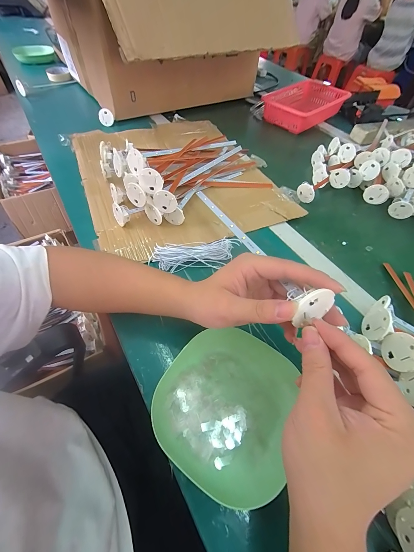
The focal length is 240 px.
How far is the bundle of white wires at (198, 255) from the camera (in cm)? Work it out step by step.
Edges: (147, 261), (231, 253)
Physical size ≈ 13.2 cm
Apparent size = √((231 - 147)² + (261 - 253)²) = 84 px
Depth = focal length × physical size / apparent size = 240 × 13.2 / 84 = 37.7 cm
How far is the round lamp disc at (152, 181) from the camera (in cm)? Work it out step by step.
Edges: (143, 169), (157, 191)
Physical size ≈ 4.1 cm
Apparent size = √((157 - 143)² + (191 - 169)²) = 26 px
Depth = focal length × physical size / apparent size = 240 × 4.1 / 26 = 37.8 cm
